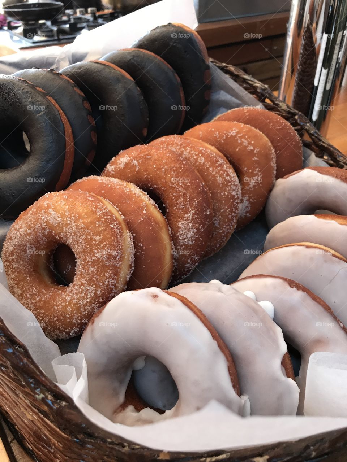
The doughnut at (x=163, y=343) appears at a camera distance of 34.4 centimeters.
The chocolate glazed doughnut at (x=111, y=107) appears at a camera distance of 49.7 centimeters.
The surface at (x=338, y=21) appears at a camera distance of 48.9 centimeters.
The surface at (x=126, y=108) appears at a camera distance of 49.4 centimeters.
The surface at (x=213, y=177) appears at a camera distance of 45.7 centimeters.
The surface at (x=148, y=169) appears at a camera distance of 44.6 centimeters.
